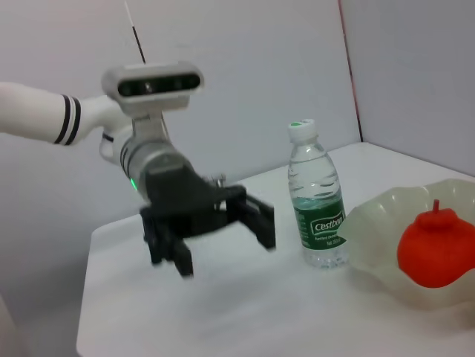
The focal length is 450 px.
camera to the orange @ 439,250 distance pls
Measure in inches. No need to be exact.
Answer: 17 in
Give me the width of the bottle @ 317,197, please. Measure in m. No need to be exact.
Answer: 0.06 m
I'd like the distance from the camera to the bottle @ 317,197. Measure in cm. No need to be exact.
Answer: 52 cm
